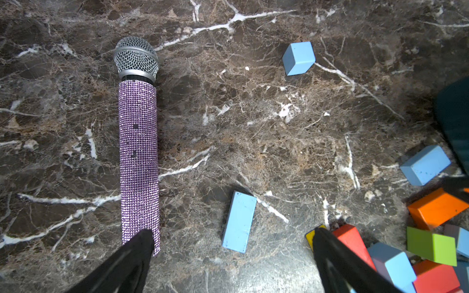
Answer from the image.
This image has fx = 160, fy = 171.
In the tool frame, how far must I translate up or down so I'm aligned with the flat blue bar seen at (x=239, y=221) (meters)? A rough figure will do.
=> 0.08 m down
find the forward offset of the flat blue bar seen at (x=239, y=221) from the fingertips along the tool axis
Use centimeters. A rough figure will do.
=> 7 cm
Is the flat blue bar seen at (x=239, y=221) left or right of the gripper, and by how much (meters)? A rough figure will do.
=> 0.01 m to the right
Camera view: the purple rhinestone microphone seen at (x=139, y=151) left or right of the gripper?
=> Left
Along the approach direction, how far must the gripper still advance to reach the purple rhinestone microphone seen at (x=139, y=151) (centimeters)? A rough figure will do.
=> 9 cm
